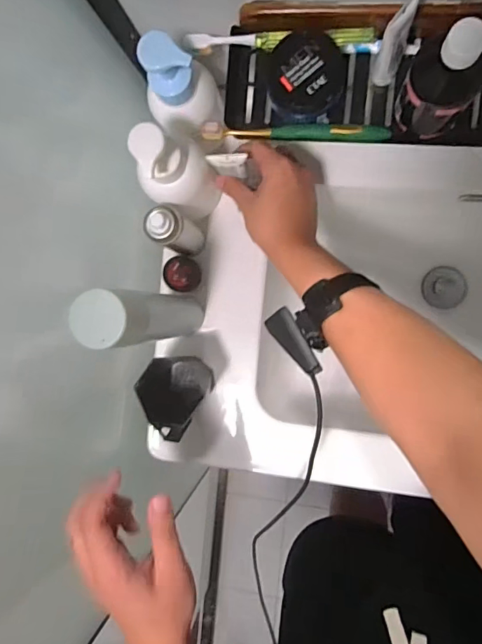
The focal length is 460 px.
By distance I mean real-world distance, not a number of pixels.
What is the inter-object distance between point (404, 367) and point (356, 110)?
0.27m

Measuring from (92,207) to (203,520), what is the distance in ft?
3.64

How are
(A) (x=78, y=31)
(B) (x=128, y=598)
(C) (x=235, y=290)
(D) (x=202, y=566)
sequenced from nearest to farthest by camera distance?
(B) (x=128, y=598), (A) (x=78, y=31), (C) (x=235, y=290), (D) (x=202, y=566)

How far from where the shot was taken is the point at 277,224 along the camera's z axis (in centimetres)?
46.9

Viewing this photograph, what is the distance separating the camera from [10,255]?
500 millimetres

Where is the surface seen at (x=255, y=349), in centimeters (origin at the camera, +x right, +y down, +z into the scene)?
(1.9, 3.7, 60.8)

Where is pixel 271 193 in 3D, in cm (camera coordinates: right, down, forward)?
(3.2, -13.4, 47.7)

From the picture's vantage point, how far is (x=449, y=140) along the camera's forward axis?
1.454 ft

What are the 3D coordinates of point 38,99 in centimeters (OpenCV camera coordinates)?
(-21.0, -23.1, 47.6)

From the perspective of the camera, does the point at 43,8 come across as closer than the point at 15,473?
Yes

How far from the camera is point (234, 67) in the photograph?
1.535ft

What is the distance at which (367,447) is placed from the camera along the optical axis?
56.4 cm

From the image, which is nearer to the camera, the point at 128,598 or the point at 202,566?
the point at 128,598

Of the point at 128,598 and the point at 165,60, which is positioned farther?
the point at 165,60

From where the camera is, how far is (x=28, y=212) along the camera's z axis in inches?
20.06

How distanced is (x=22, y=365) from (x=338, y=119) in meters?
0.43

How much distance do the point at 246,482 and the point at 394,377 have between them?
3.934ft

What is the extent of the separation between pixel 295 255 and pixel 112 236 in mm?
273

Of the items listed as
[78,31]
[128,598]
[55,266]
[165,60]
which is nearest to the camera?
[128,598]

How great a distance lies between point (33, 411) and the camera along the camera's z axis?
0.54 meters

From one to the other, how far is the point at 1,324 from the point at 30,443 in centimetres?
14.3

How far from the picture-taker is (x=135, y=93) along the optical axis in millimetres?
547

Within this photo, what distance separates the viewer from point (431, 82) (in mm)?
365
